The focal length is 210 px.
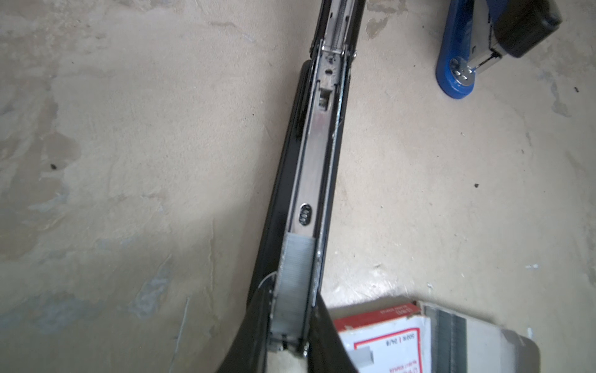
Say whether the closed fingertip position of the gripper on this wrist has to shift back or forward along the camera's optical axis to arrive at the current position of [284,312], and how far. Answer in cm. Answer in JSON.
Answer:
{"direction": "back", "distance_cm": 1.8}

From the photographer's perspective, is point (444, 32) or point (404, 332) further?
point (444, 32)

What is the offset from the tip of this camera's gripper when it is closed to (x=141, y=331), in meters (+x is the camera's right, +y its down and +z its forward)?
(-0.069, 0.018, 0.007)

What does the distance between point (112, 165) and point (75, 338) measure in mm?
77

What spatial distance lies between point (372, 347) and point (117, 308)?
0.431 ft

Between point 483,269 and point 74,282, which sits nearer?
point 74,282

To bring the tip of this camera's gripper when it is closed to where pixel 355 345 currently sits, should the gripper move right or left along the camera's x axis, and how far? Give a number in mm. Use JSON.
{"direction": "right", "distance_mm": 38}

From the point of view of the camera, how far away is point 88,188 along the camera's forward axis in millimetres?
107

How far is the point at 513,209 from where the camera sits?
18.3 centimetres

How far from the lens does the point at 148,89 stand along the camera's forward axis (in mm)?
125

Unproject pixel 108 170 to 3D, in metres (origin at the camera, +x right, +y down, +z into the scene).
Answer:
(-0.094, -0.005, 0.111)

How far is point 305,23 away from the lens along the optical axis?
0.546 feet

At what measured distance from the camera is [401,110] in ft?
0.571

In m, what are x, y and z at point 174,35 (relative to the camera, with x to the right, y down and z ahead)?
(-0.073, -0.088, 0.137)

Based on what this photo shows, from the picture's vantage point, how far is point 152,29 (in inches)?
5.27

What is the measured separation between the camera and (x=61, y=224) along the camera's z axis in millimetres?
101

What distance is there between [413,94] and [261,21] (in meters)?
0.138

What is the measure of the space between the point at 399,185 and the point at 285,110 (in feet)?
0.329

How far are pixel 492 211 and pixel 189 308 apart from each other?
23.8 centimetres

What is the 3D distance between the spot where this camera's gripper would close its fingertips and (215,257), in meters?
0.045

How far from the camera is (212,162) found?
0.126m

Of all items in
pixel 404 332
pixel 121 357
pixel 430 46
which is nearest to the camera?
pixel 121 357

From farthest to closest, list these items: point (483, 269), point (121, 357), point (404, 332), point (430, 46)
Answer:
point (430, 46) → point (483, 269) → point (404, 332) → point (121, 357)

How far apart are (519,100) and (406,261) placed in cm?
22.1

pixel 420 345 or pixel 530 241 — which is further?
pixel 530 241

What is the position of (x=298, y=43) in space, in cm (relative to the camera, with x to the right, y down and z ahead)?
(1.0, -9.9, 16.0)

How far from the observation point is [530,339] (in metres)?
0.159
